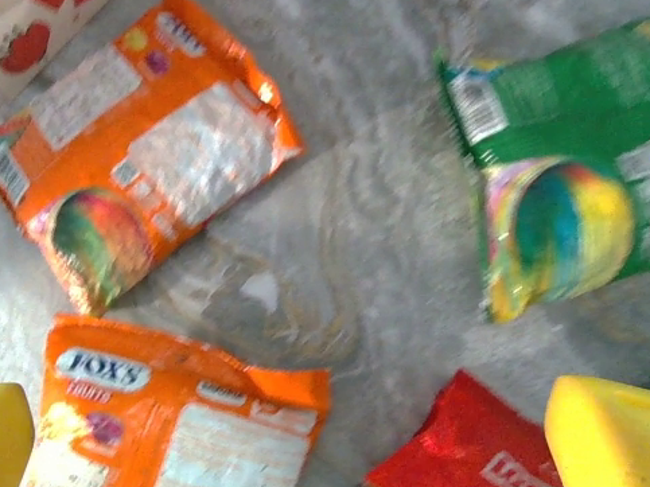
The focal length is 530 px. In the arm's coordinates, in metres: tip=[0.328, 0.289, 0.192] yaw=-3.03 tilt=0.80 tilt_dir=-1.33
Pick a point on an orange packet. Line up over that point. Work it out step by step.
Orange packet: at (164, 433)
Spot straight below the gripper: (338, 399)
Gap right in the picture ≈ -0.071 m
Gap up in the picture ≈ -0.012 m
Picture right, in the arm's axes = (cos(yaw), sin(yaw)) = (cos(-3.03), sin(-3.03)) = (-0.994, -0.111)
Picture up, in the arm's axes = (-sin(yaw), cos(yaw)) = (0.111, -0.994)
Move = gap right * picture right + gap up * picture up = -0.071 * (-0.994, -0.111) + (-0.012) * (0.111, -0.994) = (0.069, 0.020) m
Goal = tip + move = (0.328, 0.289) + (0.069, 0.020) = (0.397, 0.309) m
Length of the move = sqrt(0.069^2 + 0.020^2) = 0.072 m
Lined up before moving (within 0.02 m)? 0.072 >= 0.02, so no
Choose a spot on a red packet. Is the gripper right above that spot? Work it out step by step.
Red packet: at (478, 468)
Spot straight below the gripper: (338, 399)
Gap right in the picture ≈ 0.053 m
Gap up in the picture ≈ -0.026 m
Picture right, in the arm's axes = (cos(yaw), sin(yaw)) = (cos(-3.03), sin(-3.03)) = (-0.994, -0.111)
Picture up, in the arm's axes = (-sin(yaw), cos(yaw)) = (0.111, -0.994)
Move = gap right * picture right + gap up * picture up = 0.053 * (-0.994, -0.111) + (-0.026) * (0.111, -0.994) = (-0.056, 0.020) m
Goal = tip + move = (0.328, 0.289) + (-0.056, 0.020) = (0.272, 0.309) m
Length of the move = sqrt((-0.056)^2 + 0.020^2) = 0.059 m
Lined up (within 0.02 m)? 0.059 >= 0.02, so no
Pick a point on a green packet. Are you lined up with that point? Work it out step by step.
Green packet: at (586, 139)
Spot straight below the gripper: (338, 399)
Gap right in the picture ≈ 0.116 m
Gap up in the picture ≈ 0.105 m
Picture right, in the arm's axes = (cos(yaw), sin(yaw)) = (cos(-3.03), sin(-3.03)) = (-0.994, -0.111)
Picture up, in the arm's axes = (-sin(yaw), cos(yaw)) = (0.111, -0.994)
Move = gap right * picture right + gap up * picture up = 0.116 * (-0.994, -0.111) + 0.105 * (0.111, -0.994) = (-0.104, -0.117) m
Goal = tip + move = (0.328, 0.289) + (-0.104, -0.117) = (0.224, 0.172) m
Length of the move = sqrt((-0.104)^2 + (-0.117)^2) = 0.157 m
Lined up (within 0.02 m)? 0.157 >= 0.02, so no
